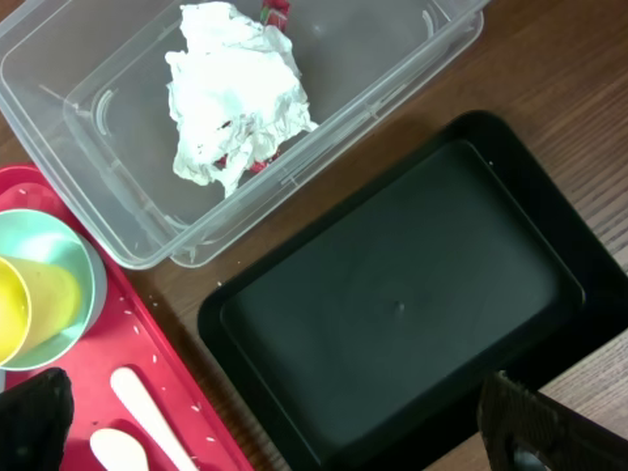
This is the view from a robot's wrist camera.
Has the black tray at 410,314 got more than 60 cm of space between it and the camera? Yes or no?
No.
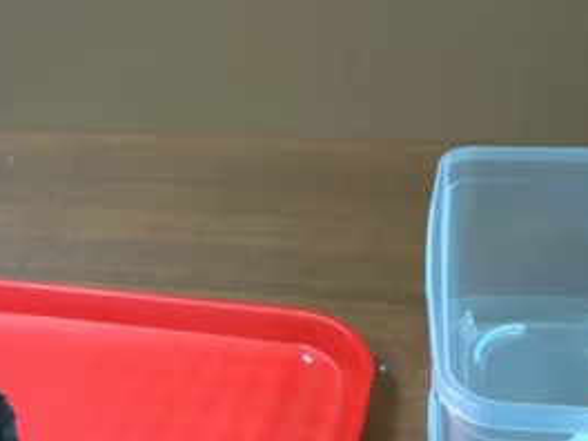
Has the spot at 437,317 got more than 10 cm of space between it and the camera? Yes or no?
Yes.
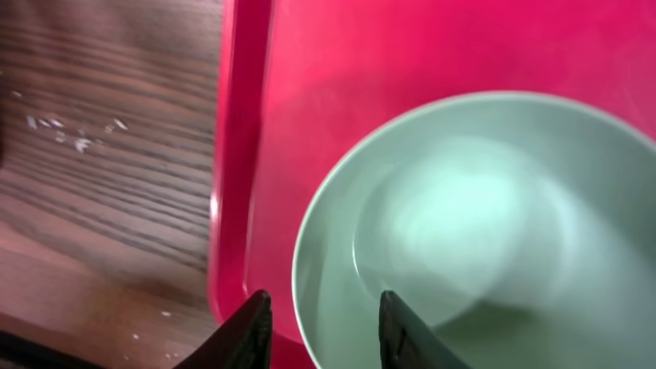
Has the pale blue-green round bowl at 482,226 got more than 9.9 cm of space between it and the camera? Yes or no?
Yes.
